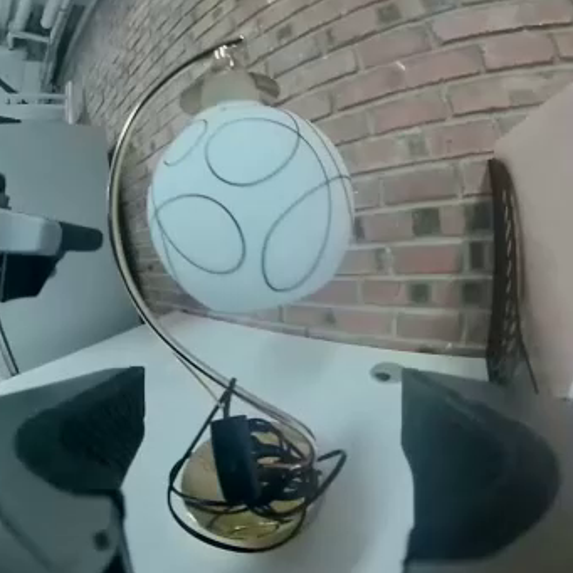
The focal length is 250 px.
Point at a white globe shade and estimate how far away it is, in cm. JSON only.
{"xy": [249, 199], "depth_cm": 10.5}
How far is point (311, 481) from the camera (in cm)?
17.8
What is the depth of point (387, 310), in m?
0.421
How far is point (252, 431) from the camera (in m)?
0.246
